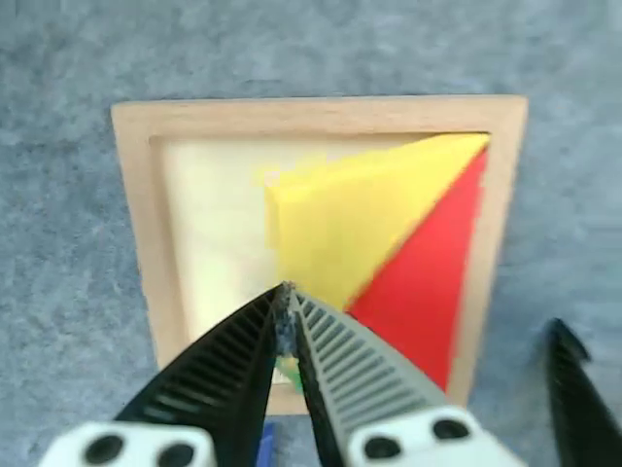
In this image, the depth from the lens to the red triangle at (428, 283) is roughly 0.155 m.
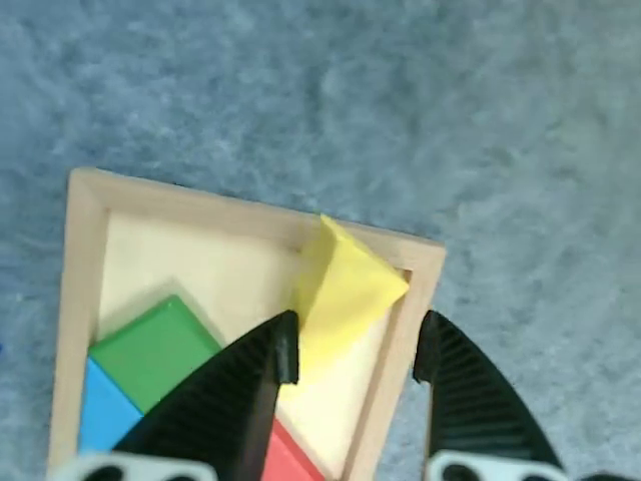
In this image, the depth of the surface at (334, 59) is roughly 0.138 m.
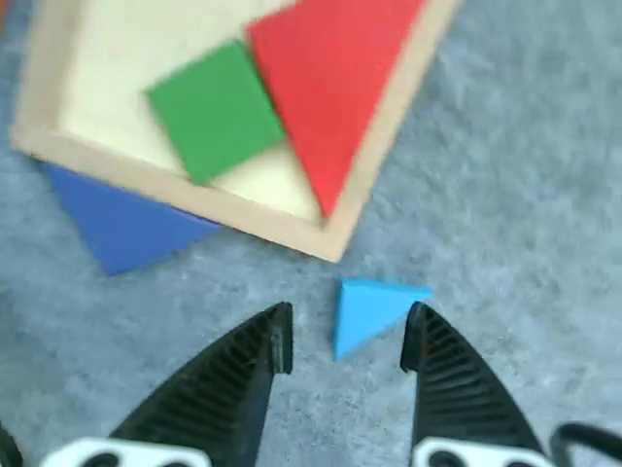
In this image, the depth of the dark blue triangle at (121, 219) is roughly 0.157 m.
